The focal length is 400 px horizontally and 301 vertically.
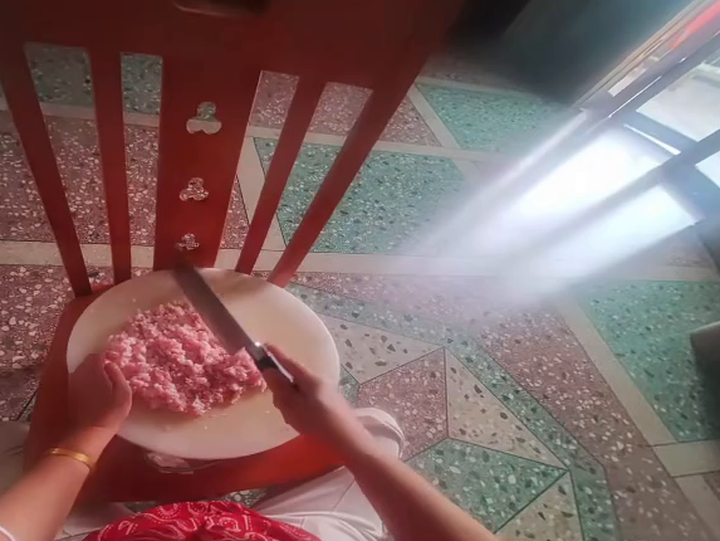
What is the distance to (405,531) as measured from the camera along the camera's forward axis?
284 millimetres

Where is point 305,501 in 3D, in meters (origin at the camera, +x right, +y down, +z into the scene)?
(-0.059, 0.407, 0.472)

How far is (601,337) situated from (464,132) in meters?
1.479

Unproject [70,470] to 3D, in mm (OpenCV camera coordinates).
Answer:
(-250, 233, 259)

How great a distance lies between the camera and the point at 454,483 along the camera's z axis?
39.81 inches

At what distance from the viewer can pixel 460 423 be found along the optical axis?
1.172 metres

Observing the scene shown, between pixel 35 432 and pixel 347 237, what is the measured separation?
4.322 ft

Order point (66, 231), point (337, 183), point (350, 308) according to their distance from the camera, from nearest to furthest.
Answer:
point (66, 231)
point (337, 183)
point (350, 308)

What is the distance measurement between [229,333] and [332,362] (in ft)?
0.666

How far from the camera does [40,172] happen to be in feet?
1.229

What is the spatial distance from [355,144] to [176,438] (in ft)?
1.661

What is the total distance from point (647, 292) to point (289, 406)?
2277 mm

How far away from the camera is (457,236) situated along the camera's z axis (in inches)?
75.55

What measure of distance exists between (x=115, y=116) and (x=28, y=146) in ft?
0.328

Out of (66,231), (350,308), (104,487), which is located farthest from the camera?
(350,308)

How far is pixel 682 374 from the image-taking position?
1.904 metres

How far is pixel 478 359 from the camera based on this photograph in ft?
4.585

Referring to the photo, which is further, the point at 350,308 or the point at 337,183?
the point at 350,308

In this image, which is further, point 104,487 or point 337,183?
point 104,487

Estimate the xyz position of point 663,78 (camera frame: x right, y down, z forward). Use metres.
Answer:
(1.683, -1.436, 3.540)

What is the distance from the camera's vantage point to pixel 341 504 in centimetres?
46.9

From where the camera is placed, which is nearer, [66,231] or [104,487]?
[66,231]

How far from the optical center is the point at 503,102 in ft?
9.740
